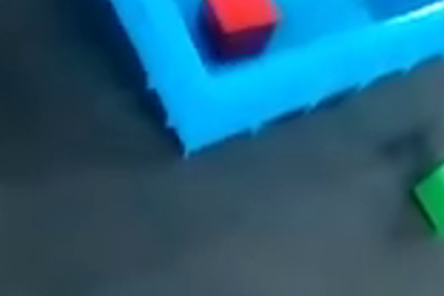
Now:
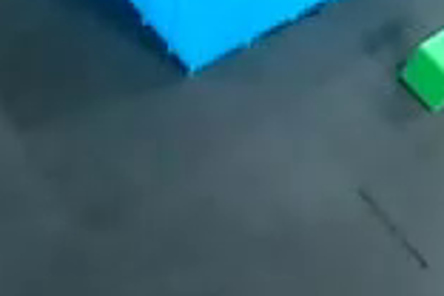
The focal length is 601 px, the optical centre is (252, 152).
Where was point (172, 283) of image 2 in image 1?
out of view
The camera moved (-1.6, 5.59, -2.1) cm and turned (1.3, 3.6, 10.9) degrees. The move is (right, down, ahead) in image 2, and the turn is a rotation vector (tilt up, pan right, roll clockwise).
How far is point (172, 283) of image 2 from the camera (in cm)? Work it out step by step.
Match in image 1: out of view, so can't triangulate
Depth by eye ≈ 25.3 cm
